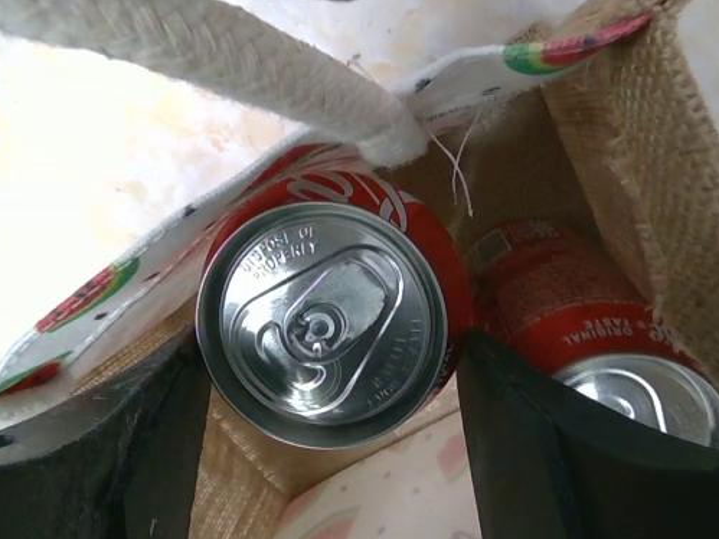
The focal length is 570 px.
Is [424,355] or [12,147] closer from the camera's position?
[424,355]

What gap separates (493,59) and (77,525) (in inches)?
3.45

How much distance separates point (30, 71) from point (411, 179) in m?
0.19

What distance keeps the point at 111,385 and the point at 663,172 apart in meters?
0.10

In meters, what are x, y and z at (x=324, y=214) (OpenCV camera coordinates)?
(-0.007, -0.012, 0.117)

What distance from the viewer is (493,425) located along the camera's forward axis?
11.3 cm

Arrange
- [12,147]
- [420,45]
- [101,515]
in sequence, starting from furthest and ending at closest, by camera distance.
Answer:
1. [12,147]
2. [420,45]
3. [101,515]

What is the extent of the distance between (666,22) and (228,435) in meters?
0.25

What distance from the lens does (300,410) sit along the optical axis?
0.13 m

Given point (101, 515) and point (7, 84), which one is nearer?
point (101, 515)

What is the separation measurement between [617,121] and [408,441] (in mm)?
204

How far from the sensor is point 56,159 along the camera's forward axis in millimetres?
271

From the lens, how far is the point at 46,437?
0.08 m

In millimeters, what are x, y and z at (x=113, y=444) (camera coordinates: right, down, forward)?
(-35, 25, 81)

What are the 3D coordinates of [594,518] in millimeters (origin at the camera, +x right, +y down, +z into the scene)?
(28, 30, 68)

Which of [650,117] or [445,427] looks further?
[445,427]

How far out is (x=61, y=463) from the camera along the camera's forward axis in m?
0.07

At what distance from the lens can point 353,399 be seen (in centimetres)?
12.6

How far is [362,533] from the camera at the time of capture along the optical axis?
9.10 inches

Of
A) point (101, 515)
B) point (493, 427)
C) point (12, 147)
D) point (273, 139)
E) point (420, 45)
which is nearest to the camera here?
point (101, 515)

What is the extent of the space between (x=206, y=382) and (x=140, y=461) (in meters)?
0.04

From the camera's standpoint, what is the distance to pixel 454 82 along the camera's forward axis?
96mm

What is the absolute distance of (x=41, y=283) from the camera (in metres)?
0.29
